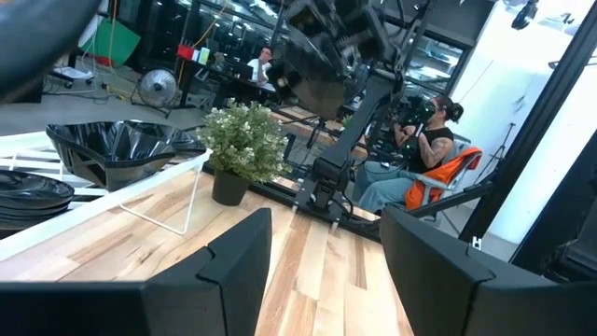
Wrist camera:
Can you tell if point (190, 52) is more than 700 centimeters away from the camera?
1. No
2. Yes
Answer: 1
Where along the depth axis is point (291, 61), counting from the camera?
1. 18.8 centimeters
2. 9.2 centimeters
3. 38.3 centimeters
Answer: 3
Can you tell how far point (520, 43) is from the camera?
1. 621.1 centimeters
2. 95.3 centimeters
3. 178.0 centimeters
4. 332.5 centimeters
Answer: 4
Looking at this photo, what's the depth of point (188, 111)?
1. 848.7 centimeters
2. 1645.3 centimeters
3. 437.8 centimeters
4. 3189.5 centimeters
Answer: 3
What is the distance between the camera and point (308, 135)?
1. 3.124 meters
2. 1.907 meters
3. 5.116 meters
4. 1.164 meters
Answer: 2
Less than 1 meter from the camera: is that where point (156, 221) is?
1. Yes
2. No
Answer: 1
